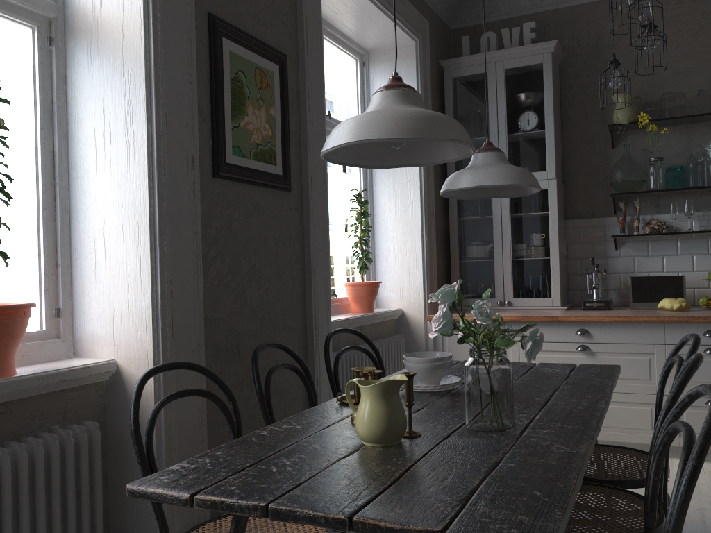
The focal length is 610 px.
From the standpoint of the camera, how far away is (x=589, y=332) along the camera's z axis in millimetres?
3820

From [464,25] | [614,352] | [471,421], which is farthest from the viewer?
[464,25]

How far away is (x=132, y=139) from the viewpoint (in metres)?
2.02

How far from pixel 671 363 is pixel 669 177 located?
95.4 inches

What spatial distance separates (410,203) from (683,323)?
6.21 ft

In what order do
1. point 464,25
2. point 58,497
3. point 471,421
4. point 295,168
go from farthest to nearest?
point 464,25 > point 295,168 > point 58,497 > point 471,421

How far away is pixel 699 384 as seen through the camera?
3579 millimetres

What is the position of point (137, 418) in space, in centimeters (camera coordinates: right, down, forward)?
(-66, 41, 166)

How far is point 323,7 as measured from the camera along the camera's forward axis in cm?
368

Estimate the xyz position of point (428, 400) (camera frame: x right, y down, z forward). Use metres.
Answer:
(0.16, 0.46, 2.09)

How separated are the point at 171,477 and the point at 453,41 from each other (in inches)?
177

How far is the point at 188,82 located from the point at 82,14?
0.42 m

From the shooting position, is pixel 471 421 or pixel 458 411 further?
pixel 458 411

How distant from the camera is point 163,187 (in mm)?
2028

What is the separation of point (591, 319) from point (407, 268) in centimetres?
127

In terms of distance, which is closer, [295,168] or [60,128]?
[60,128]

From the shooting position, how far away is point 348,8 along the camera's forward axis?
12.2ft

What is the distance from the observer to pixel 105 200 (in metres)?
2.08

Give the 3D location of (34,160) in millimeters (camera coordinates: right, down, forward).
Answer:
(-1191, -363, 2107)

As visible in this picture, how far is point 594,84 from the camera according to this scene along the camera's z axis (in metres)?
4.61

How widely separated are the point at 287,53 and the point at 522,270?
2415 mm

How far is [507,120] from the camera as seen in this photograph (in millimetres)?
4484
